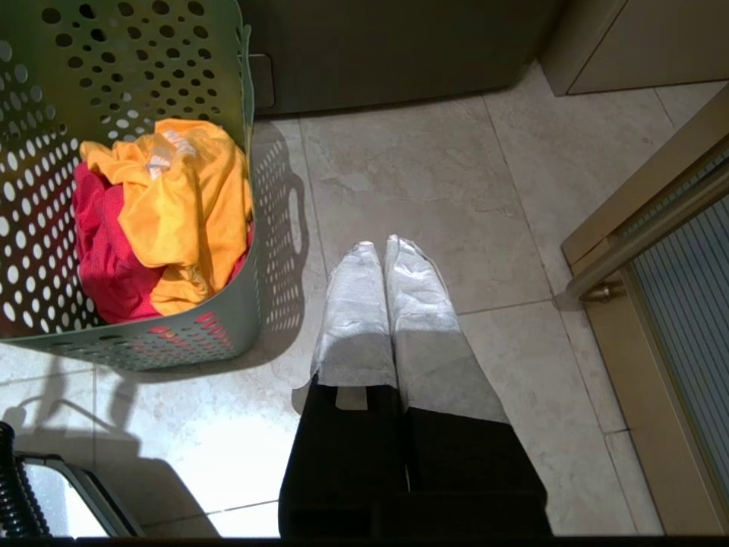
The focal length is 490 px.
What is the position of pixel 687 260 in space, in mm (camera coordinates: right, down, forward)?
(371, -15, 580)

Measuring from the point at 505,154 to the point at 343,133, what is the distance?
28.1cm

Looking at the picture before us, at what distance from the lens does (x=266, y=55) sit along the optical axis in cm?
68.7

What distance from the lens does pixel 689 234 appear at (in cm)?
57.1

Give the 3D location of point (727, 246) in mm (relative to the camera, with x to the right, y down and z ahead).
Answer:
(379, -28, 528)

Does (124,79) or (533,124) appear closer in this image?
(124,79)

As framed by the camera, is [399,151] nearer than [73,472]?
No

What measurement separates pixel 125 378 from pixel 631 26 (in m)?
0.910

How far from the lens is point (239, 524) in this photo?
0.598 meters

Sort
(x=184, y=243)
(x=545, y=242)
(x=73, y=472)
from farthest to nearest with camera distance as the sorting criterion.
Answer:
(x=545, y=242) → (x=184, y=243) → (x=73, y=472)

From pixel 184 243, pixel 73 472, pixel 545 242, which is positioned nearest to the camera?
pixel 73 472

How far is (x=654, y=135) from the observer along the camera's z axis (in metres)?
0.910

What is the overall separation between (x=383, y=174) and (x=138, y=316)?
0.442 m

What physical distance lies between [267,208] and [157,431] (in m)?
0.361

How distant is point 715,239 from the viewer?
1.773 feet

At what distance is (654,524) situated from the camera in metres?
0.659

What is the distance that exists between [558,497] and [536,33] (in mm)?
683

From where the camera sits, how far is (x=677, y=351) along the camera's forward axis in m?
0.615

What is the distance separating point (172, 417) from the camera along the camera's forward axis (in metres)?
0.633

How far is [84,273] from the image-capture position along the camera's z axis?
1.905 feet

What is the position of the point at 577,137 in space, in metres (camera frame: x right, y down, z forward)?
(0.377, -0.241, 0.890)

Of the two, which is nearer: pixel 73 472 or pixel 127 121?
pixel 73 472

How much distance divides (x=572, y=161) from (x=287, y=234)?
509 millimetres
